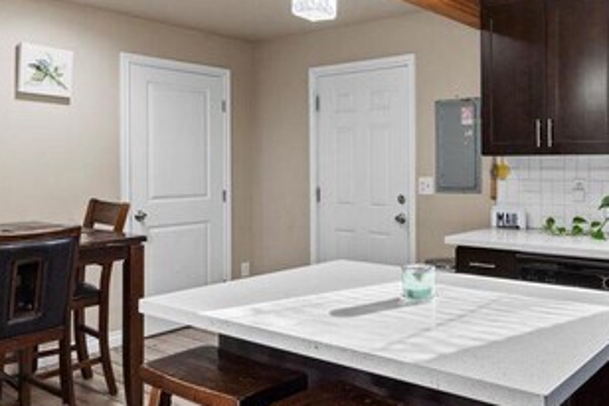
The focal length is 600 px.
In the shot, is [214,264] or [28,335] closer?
[28,335]

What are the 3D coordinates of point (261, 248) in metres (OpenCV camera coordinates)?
(-0.34, 0.40, 5.56)

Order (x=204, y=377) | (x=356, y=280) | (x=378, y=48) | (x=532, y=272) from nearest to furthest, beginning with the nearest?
1. (x=204, y=377)
2. (x=356, y=280)
3. (x=532, y=272)
4. (x=378, y=48)

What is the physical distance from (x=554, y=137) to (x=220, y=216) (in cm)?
304

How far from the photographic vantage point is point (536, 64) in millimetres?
3267

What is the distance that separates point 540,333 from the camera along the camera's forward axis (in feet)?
4.53

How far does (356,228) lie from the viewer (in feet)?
15.5

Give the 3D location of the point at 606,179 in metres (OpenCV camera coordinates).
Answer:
(1.75, -0.14, 3.25)

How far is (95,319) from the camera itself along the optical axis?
4.66 meters

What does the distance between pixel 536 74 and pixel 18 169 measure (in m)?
3.29

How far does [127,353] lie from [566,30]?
297 centimetres

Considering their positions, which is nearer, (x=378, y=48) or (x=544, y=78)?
(x=544, y=78)

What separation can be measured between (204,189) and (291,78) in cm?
117

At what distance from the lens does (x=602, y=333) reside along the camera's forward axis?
1340mm

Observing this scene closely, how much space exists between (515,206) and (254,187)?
2613 mm

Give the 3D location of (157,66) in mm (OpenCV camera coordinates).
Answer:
(-1073, -1041, 4881)

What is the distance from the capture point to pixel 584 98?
3072 mm

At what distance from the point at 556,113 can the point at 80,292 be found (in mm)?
2778

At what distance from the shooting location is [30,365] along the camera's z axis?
3.75 metres

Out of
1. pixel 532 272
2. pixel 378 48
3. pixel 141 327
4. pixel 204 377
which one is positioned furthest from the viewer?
pixel 378 48

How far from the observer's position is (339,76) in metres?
4.79

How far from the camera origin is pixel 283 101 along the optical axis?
17.4 ft

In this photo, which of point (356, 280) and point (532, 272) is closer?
point (356, 280)
